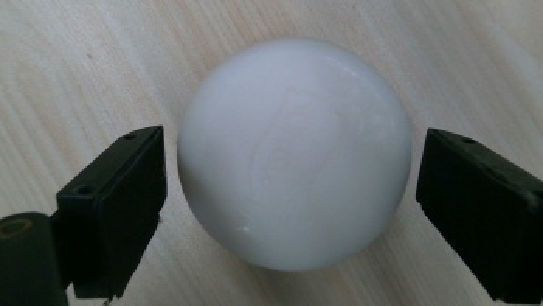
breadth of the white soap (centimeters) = 6.3
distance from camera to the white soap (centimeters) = 8.8
